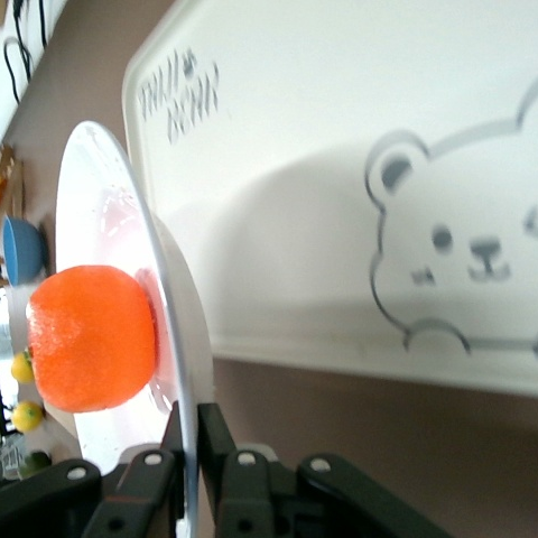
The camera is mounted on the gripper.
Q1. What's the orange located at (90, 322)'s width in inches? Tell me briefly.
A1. The width across the orange located at (90, 322) works out to 2.3 inches.

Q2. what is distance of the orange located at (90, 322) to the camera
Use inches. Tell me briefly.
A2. The orange located at (90, 322) lies at roughly 7.7 inches from the camera.

